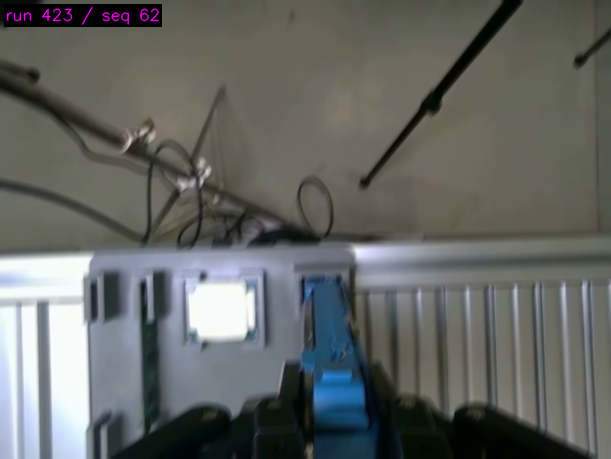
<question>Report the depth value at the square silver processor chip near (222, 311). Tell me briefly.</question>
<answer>Close to 0.282 m.</answer>
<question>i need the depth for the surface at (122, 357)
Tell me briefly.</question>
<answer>Close to 0.288 m.</answer>
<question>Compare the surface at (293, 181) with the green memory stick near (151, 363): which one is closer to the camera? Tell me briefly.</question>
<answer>The green memory stick near (151, 363).</answer>
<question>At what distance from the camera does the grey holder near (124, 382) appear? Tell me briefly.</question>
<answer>Roughly 0.288 m from the viewpoint.</answer>
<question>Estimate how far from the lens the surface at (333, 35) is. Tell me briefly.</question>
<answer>It's about 1.175 m away.</answer>
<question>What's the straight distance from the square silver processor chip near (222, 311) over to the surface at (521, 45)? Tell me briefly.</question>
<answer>approx 1.354 m</answer>
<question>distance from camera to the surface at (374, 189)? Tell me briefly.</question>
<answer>Roughly 1.161 m.</answer>
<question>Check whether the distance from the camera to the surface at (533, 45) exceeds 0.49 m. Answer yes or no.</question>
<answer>Yes.</answer>
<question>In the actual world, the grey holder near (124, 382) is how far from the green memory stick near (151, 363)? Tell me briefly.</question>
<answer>Around 0.029 m.</answer>
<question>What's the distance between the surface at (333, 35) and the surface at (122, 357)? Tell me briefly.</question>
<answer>Close to 1.164 m.</answer>
